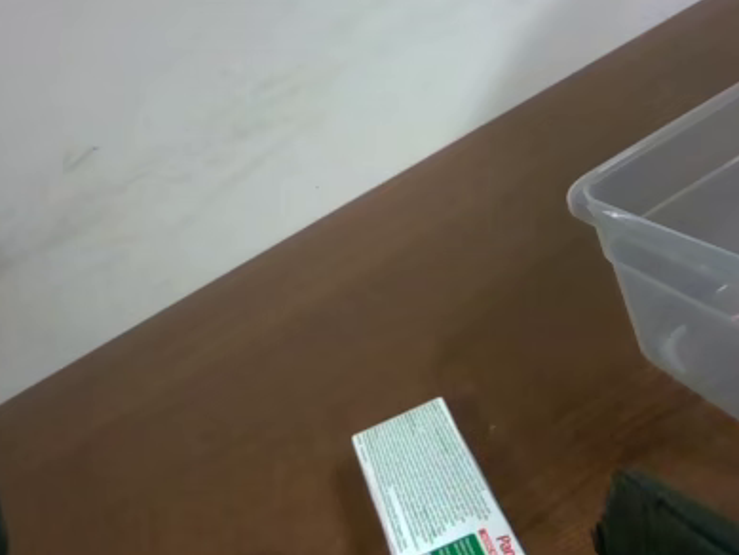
Prompt: What's the 3D distance the spot at pixel (635,337) to the spot at pixel (82,358)? Report lengths in mm.
Response: About 506 mm.

Prompt: Does the spot at pixel (603,204) fall at a range of less than 130 mm from the camera?
Response: No.

Prompt: How far do you reckon the spot at pixel (35,325) is from the spot at pixel (375,191)? Report lengths in mm.
Response: About 366 mm.

Prompt: Distance of the spot at pixel (603,204) relative to the spot at pixel (563,462)? Report lengths in mm.
Response: About 119 mm.

